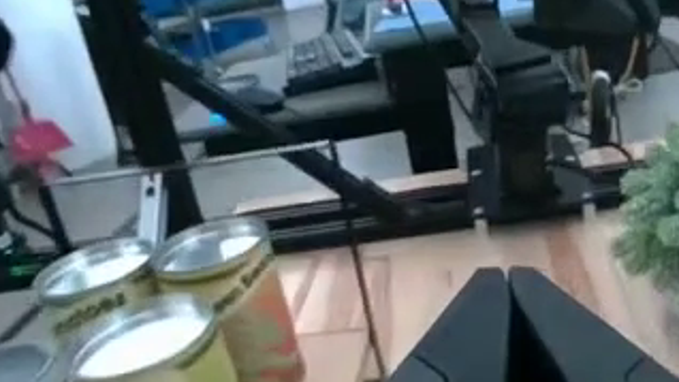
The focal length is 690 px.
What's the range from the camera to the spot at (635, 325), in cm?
Maybe 49.2 cm.
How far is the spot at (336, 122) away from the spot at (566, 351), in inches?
Approximately 41.9 in.
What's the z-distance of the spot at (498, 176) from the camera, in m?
About 0.750 m.
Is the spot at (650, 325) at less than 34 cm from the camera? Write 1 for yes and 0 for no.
0
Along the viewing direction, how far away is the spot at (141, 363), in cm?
Somewhere near 31.1 cm.
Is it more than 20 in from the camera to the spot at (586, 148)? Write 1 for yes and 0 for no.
1
